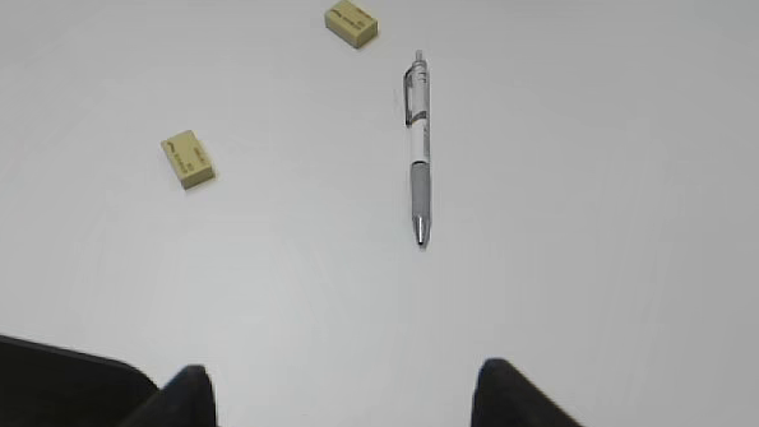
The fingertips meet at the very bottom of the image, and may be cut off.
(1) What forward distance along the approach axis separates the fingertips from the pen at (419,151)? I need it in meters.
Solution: 0.288 m
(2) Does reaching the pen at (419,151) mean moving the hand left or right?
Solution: right
